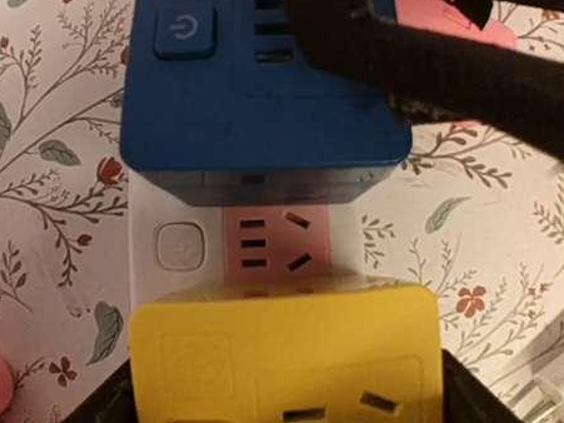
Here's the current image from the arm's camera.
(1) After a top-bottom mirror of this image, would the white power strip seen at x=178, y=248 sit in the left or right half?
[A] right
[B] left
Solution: [B]
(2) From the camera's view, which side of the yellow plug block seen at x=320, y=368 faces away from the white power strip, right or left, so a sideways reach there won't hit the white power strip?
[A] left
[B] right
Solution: [B]
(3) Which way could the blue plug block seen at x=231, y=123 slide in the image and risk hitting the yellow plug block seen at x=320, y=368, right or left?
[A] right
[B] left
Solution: [A]
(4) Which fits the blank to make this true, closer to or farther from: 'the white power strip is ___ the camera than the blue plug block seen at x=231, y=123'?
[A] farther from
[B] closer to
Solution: [A]
